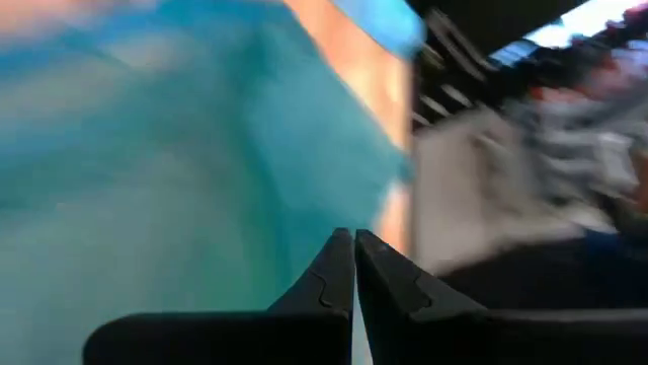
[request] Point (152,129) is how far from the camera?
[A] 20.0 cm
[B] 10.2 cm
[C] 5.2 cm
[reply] A
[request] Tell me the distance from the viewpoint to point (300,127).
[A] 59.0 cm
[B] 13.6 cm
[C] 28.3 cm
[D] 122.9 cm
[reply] C
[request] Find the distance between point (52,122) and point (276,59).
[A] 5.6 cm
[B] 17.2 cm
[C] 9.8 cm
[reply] B
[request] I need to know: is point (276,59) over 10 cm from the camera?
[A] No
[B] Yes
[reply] B
